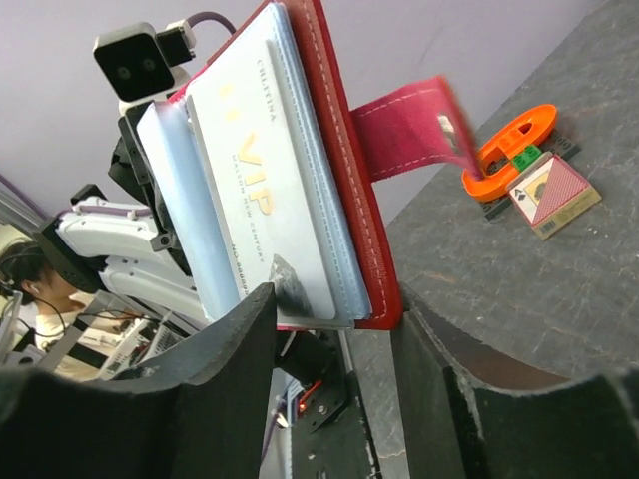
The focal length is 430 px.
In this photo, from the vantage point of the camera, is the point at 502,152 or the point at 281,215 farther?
the point at 502,152

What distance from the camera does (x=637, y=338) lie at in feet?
0.929

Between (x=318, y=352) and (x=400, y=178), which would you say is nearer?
(x=318, y=352)

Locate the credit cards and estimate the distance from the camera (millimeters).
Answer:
(256, 200), 145 millimeters

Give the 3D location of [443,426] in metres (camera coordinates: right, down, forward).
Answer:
(0.022, 0.033, 0.075)

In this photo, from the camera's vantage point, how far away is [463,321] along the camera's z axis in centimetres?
43.8

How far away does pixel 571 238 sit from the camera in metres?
0.392

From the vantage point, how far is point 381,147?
0.394 feet

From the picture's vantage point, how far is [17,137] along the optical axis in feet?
2.484

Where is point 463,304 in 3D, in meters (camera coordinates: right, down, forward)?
(0.156, 0.070, 0.458)

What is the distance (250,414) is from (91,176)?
2.630 ft

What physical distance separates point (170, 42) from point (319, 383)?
0.433 m

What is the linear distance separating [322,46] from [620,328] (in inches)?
12.02

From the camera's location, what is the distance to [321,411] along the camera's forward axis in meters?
0.521

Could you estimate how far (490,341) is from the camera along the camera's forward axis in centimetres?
39.0

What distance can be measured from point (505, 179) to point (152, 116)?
43.4 cm

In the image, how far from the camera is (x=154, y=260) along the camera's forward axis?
53.5 cm
